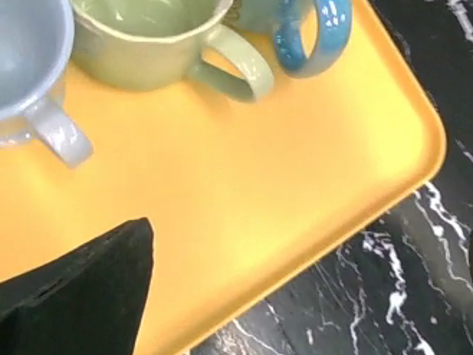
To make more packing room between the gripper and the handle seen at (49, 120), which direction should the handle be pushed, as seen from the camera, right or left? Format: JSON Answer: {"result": "left"}
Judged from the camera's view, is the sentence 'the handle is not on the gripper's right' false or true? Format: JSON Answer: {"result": "true"}
